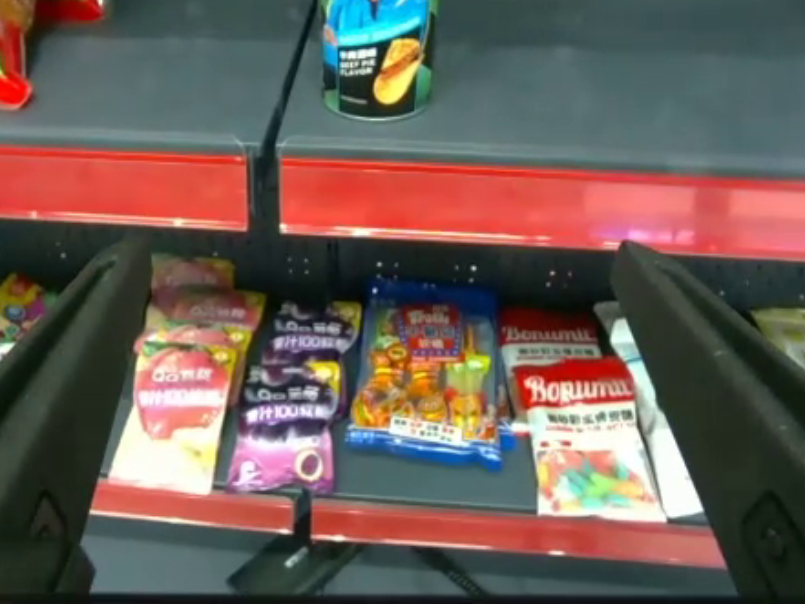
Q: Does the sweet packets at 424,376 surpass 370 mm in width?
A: no
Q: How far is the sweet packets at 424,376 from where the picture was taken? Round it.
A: 67 cm
